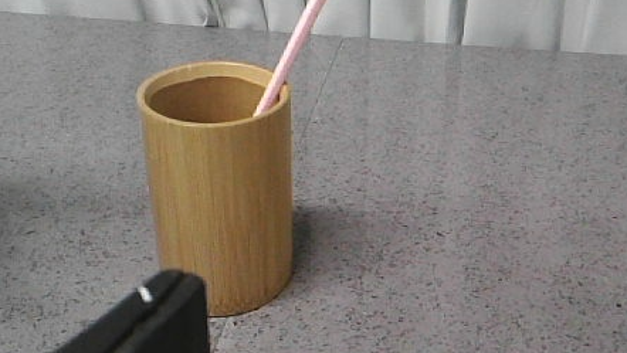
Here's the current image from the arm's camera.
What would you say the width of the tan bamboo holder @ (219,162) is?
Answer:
7.8 centimeters
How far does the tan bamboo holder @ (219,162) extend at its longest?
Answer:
15.0 centimeters
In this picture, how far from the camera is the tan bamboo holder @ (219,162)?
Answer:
36.7 centimeters
